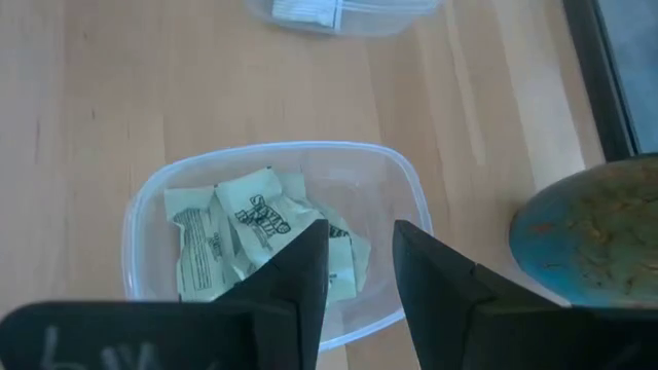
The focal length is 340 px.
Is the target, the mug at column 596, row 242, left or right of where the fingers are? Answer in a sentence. Measured against the claw, the mug at column 596, row 242 lies right.
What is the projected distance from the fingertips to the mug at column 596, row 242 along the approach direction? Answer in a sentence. Measured along the approach axis, the fingertips are short of the mug at column 596, row 242 by 0.065 metres.
